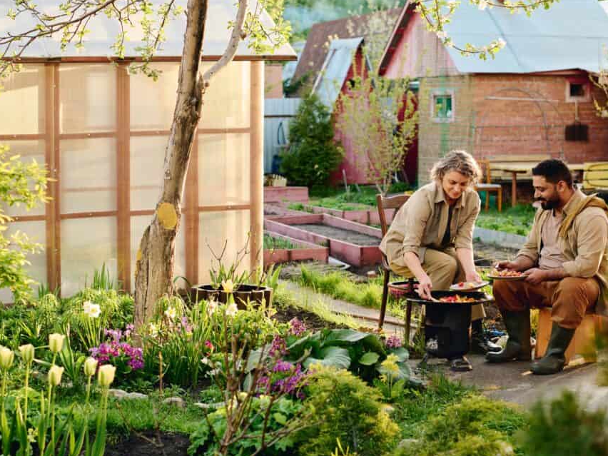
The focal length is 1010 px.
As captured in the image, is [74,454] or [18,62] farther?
[18,62]

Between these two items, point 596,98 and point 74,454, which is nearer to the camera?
point 74,454

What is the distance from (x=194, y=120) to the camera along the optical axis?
6974 mm

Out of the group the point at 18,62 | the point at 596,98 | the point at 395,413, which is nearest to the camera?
the point at 395,413

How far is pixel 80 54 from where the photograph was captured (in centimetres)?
917

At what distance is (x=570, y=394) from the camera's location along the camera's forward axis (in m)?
1.79

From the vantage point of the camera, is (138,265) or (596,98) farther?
(596,98)

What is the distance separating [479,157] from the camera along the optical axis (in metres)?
21.1

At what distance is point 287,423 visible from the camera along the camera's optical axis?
4575 mm

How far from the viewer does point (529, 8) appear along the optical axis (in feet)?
24.1

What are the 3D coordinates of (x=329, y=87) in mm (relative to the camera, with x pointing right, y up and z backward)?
(691, 3833, -27560)

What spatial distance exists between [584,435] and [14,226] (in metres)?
7.99

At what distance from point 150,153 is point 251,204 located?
113 centimetres

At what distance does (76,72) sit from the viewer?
9.32 metres

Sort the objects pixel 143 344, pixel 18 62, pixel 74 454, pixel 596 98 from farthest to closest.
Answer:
1. pixel 596 98
2. pixel 18 62
3. pixel 143 344
4. pixel 74 454

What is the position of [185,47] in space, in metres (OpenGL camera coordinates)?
(-0.80, 1.23, -6.91)

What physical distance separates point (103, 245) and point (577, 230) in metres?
4.73

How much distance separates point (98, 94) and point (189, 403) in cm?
452

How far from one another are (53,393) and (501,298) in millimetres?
3188

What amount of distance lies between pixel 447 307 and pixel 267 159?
1973cm

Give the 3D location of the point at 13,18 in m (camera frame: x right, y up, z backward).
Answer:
(-2.11, 1.52, -7.38)

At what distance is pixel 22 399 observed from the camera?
505 cm

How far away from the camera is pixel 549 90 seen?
21498mm
